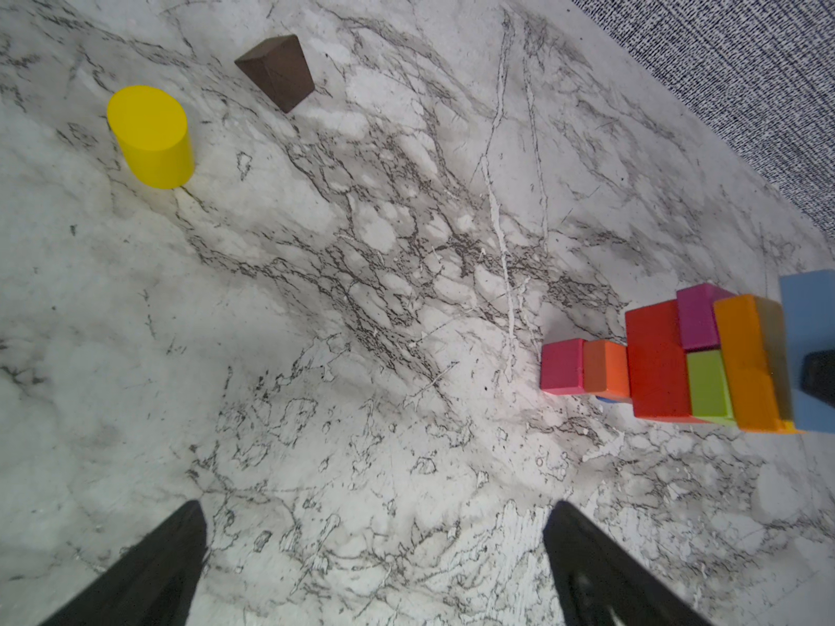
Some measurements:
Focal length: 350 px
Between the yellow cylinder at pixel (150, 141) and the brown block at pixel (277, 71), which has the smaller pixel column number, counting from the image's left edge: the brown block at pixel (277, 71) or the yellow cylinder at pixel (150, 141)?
the yellow cylinder

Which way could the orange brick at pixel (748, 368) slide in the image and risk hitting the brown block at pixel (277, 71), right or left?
left

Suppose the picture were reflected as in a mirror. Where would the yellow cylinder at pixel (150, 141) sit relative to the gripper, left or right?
right

